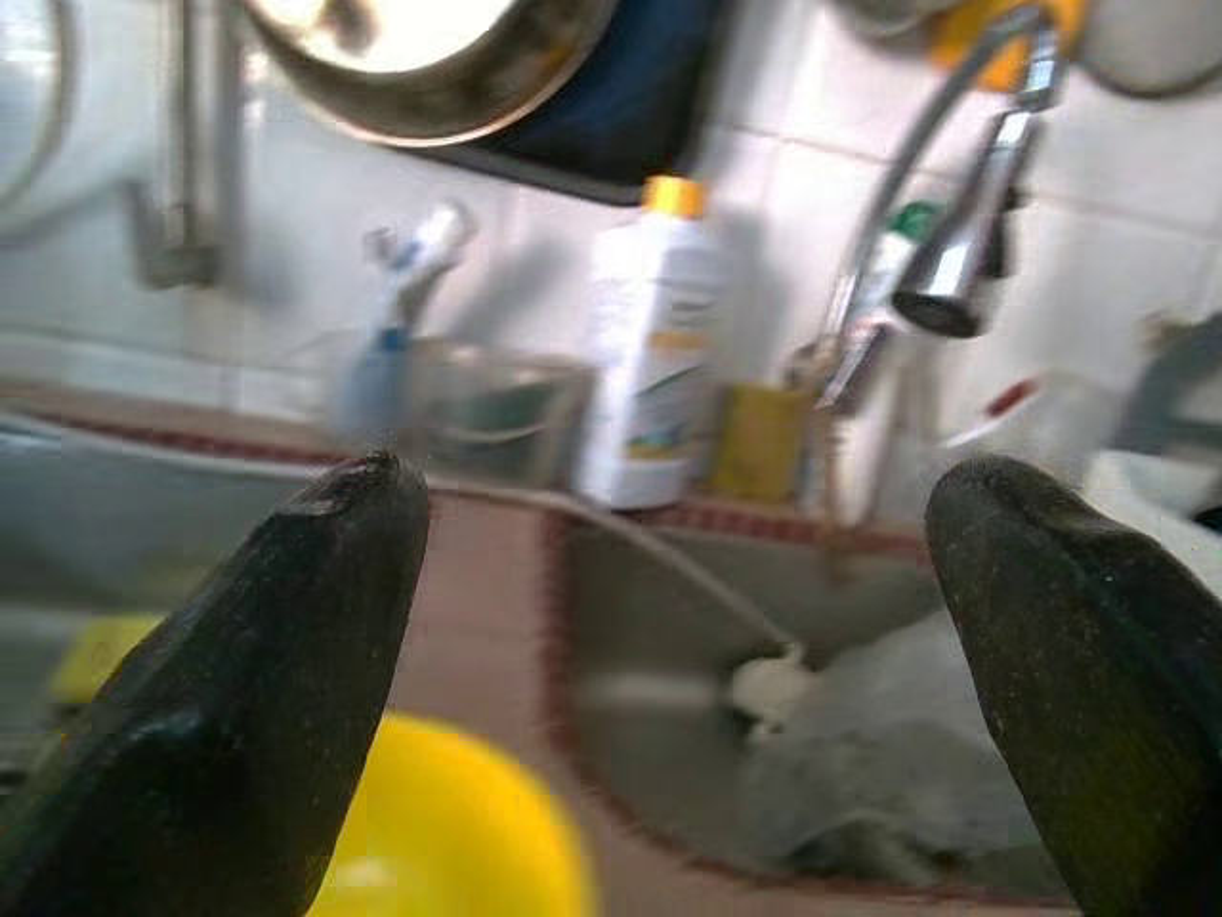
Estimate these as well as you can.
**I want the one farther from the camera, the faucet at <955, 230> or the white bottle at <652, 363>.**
The white bottle

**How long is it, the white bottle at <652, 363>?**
Roughly 229 millimeters

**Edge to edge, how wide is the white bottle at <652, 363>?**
Roughly 83 millimeters

